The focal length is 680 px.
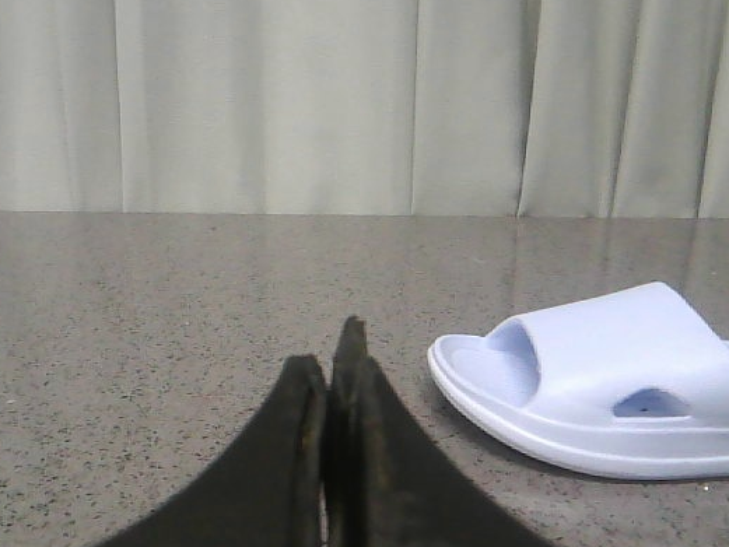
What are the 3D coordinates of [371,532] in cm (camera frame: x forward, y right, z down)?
(7.3, 0.1, 2.7)

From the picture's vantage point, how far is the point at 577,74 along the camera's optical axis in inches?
28.15

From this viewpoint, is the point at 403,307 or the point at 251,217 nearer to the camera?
the point at 403,307

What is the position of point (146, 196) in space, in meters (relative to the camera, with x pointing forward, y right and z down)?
(0.741, -0.239, -0.084)

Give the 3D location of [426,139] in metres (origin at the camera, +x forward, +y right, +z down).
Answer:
(0.735, 0.066, -0.144)

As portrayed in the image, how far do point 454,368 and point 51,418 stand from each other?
0.200 metres

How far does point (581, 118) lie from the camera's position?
73.2cm

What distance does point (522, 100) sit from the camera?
72.5 cm

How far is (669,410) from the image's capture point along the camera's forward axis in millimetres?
302

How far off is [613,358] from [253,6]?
20.66 inches

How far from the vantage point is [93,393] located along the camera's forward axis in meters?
0.360

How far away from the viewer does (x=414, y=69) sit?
70.8 cm

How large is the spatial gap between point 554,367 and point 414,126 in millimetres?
458

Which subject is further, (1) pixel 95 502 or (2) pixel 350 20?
(2) pixel 350 20

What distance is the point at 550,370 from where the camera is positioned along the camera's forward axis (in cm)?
31.7

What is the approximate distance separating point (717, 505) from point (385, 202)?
0.514 metres

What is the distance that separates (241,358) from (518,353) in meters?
0.158

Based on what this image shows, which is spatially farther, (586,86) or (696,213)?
(696,213)

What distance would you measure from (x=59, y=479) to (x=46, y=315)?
20.5 cm

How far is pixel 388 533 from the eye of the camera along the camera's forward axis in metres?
0.071

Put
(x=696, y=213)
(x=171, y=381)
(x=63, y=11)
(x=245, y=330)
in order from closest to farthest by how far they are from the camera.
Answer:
(x=171, y=381) < (x=245, y=330) < (x=63, y=11) < (x=696, y=213)

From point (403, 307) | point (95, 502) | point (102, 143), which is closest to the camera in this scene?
point (95, 502)

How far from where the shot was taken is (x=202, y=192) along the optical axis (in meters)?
0.743
